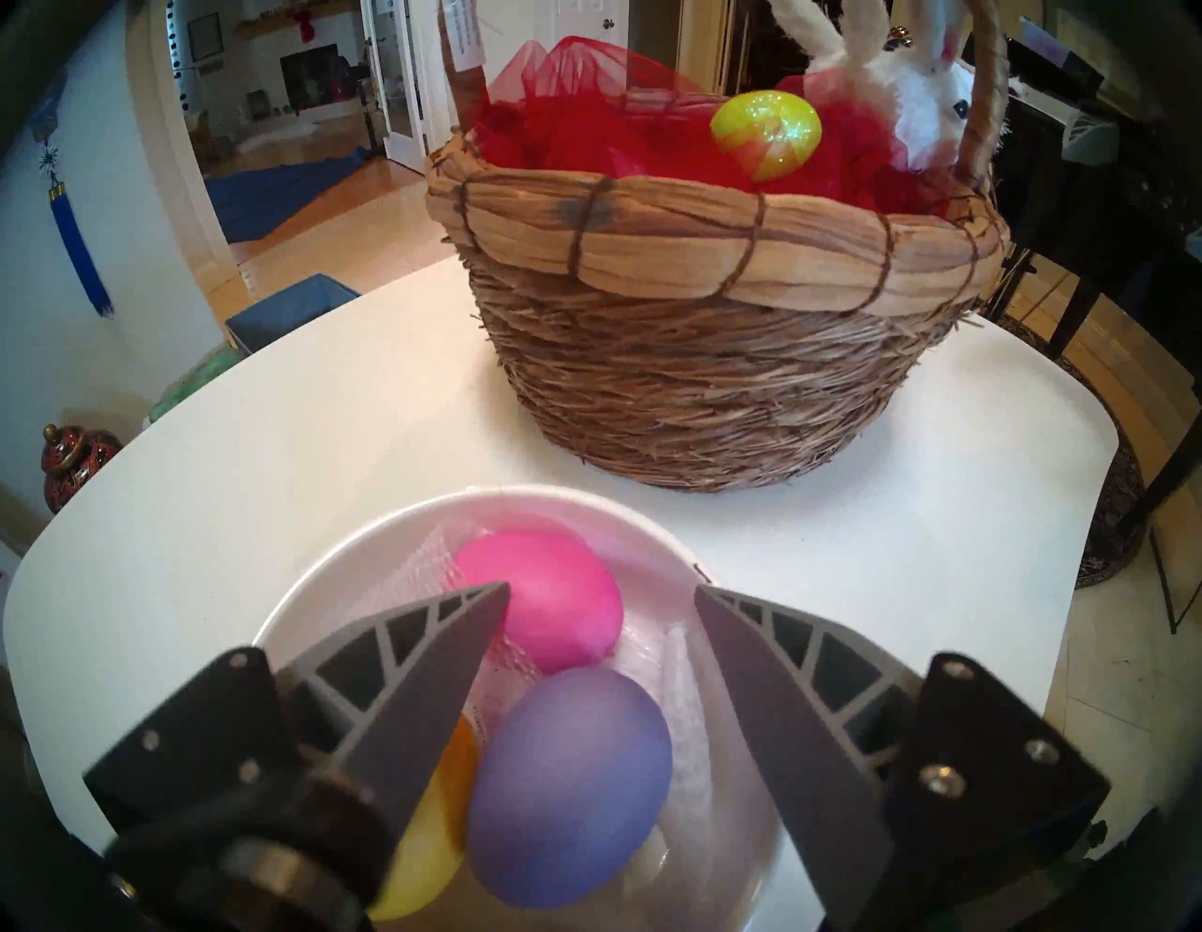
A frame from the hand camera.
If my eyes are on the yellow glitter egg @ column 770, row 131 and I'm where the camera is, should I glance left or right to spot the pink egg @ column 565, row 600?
left
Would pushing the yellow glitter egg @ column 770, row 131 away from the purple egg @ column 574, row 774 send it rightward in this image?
yes
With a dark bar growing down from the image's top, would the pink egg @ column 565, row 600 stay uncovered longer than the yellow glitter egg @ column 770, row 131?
yes
